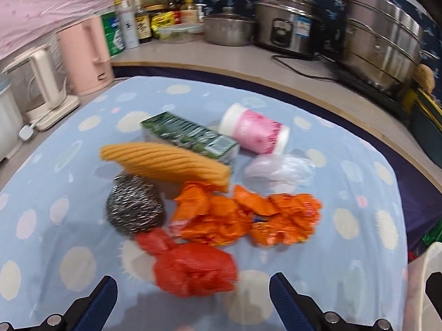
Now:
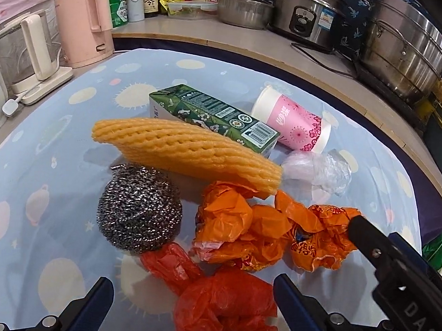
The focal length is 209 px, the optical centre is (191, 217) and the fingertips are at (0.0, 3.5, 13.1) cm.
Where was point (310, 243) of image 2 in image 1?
[267, 224]
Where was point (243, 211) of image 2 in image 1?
[197, 198]
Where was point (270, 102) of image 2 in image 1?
[235, 117]
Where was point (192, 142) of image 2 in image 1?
[165, 156]
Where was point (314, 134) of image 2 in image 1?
[273, 139]
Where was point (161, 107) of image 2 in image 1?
[150, 132]
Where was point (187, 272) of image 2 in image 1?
[167, 245]
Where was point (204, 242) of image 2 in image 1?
[174, 221]
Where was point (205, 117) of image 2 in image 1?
[179, 137]
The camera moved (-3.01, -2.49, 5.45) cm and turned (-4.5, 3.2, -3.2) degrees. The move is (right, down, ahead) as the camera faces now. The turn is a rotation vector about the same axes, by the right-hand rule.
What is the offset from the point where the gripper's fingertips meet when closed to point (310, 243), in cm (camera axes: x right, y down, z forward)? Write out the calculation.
Match in image 1: (267, 224)
Lens distortion: too large to triangulate
Estimated depth ≈ 13.9 cm
Right of the camera ≈ 9.0 cm
Down from the camera ≈ 2.0 cm
Offset = (right, down, depth) - fingertips = (9.0, 2.0, 13.9) - (0.0, 3.5, 13.1) = (9.0, -1.5, 0.8) cm
If I closed now, would that point be between the fingertips? no
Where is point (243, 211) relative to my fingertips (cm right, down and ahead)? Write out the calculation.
Match in image 1: (197, 198)
Lens distortion: small
Corrected for the turn = (197, 198) rotated by (4.5, -3.2, 3.2) degrees = (187, 181)
Disparity in x = 187 - 243 = -56 px
Pixels from centre = 187 - 191 = -4 px
Depth = (focal length · move right - pixels from centre · move ahead) / disparity = (209 · (-3.01) - (-4) · 5.45) / (-56) = (-629.09 - (-21.8)) / (-56) = -607.29 / (-56) = 10.8 cm
Right of the camera = (x - centre x) · depth / focal length = (243 - 191) · 10.8 / 209 = 2.7 cm
Down from the camera = (y - centre y) · depth / focal length = (211 - 217) · 10.8 / 209 = -0.3 cm
Offset = (right, down, depth) - fingertips = (2.7, -0.3, 10.8) - (0.0, 3.5, 13.1) = (2.7, -3.8, -2.3) cm
If I closed now, would that point be between the fingertips? no
